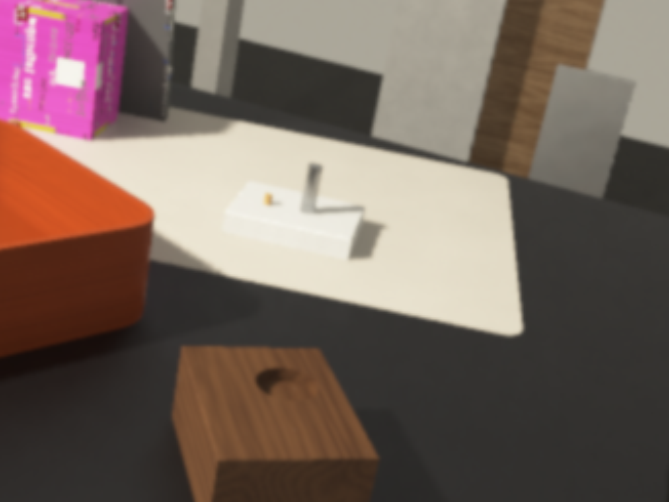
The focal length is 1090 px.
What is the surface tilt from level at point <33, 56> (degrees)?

about 90 degrees

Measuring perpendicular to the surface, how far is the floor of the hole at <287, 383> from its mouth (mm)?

about 6 mm

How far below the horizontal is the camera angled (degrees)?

about 22 degrees

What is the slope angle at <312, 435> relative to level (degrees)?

about 0 degrees

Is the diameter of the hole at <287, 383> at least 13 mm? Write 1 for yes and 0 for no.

1

